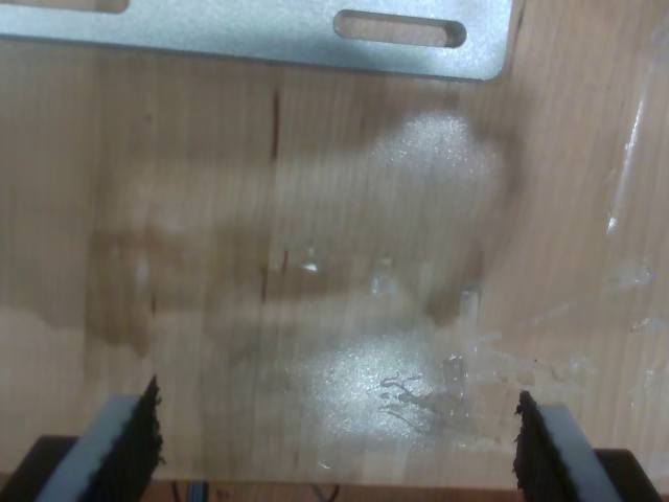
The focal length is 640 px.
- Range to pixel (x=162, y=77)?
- about 15.2 centimetres
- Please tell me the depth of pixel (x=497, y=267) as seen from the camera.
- about 17.3 centimetres
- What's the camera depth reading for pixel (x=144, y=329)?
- about 16.5 centimetres
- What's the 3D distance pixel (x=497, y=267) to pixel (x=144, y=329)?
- about 9.5 centimetres
